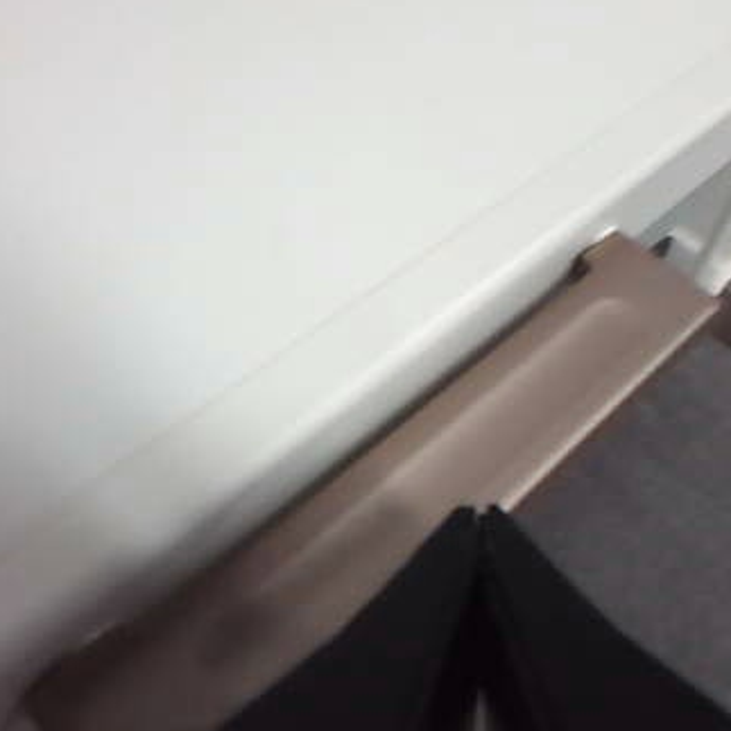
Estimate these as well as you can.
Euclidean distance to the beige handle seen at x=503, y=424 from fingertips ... 0.05 meters
